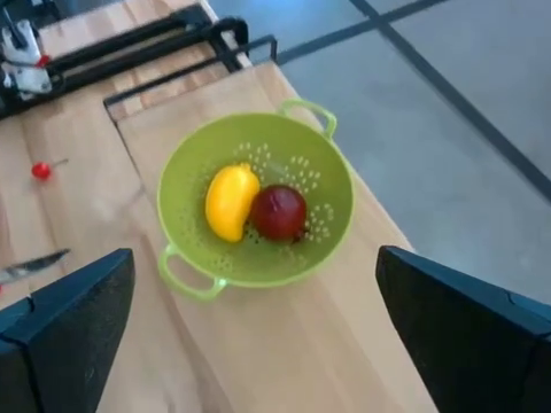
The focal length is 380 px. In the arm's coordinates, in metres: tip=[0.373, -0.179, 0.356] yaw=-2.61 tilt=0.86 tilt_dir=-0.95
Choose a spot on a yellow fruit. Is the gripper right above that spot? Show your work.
Yellow fruit: pixel (235, 182)
Where the gripper would land: (268, 355)
Error right in the image ≈ -0.023 m
Error up in the image ≈ 0.133 m
Image right, in the arm's axes = (cos(yaw), sin(yaw)) = (cos(-2.61), sin(-2.61)) = (-0.862, -0.507)
Image up, in the arm's axes = (-sin(yaw), cos(yaw)) = (0.507, -0.862)
Move = error right * image right + error up * image up = -0.023 * (-0.862, -0.507) + 0.133 * (0.507, -0.862) = (0.087, -0.103) m
Goal = tip + move = (0.373, -0.179) + (0.087, -0.103) = (0.460, -0.282) m
Distance to move = sqrt(0.087^2 + (-0.103)^2) = 0.135 m
Lined up (within 0.02 m)? 0.135 >= 0.02, so no
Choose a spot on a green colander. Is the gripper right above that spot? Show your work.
Green colander: pixel (292, 154)
Where the gripper would land: (268, 355)
Error right in the image ≈ 0.027 m
Error up in the image ≈ 0.165 m
Image right, in the arm's axes = (cos(yaw), sin(yaw)) = (cos(-2.61), sin(-2.61)) = (-0.862, -0.507)
Image up, in the arm's axes = (-sin(yaw), cos(yaw)) = (0.507, -0.862)
Move = error right * image right + error up * image up = 0.027 * (-0.862, -0.507) + 0.165 * (0.507, -0.862) = (0.060, -0.156) m
Goal = tip + move = (0.373, -0.179) + (0.060, -0.156) = (0.433, -0.335) m
Distance to move = sqrt(0.060^2 + (-0.156)^2) = 0.167 m
Lined up (within 0.02 m)? 0.167 >= 0.02, so no
